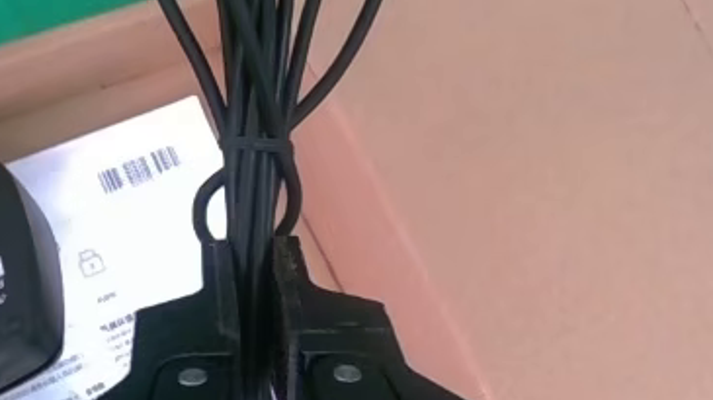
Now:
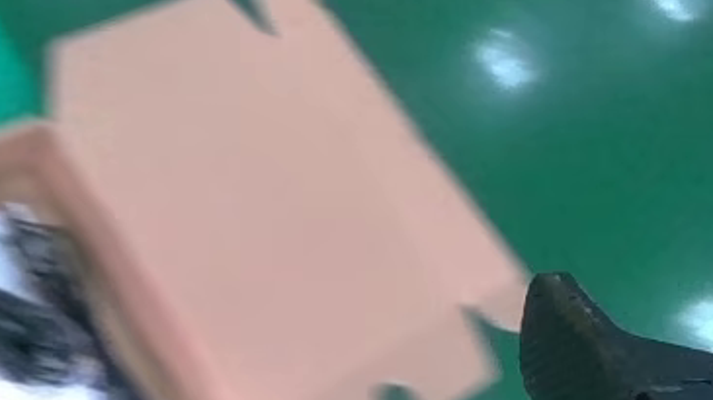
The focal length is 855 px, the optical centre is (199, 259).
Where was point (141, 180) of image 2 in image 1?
[412, 102]
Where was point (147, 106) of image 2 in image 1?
out of view
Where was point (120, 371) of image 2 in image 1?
hidden
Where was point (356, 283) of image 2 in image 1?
out of view
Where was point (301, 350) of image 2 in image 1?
out of view
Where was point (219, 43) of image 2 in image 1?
out of view
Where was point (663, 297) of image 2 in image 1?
out of view
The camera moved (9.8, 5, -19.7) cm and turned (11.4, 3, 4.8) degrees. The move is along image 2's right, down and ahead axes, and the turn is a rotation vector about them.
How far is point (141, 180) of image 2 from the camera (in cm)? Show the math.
Match in image 1: (412, 102)
Lens distortion: small
Corrected for the turn = (412, 102) rotated by (-11.4, -3, -4.8) degrees = (355, 260)
Disparity in x = 355 - 141 = 214 px
Pixels from centre = 355 - 199 = 156 px
Depth = (focal length · move right - pixels from centre · move ahead) / disparity = (855 · 9.8 - 156 · (-19.7)) / 214 = (8379 - (-3073.2)) / 214 = 11452.2 / 214 = 53.5 cm
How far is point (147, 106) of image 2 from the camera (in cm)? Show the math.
Match in image 1: out of view, so can't triangulate
Depth ≈ 56.3 cm
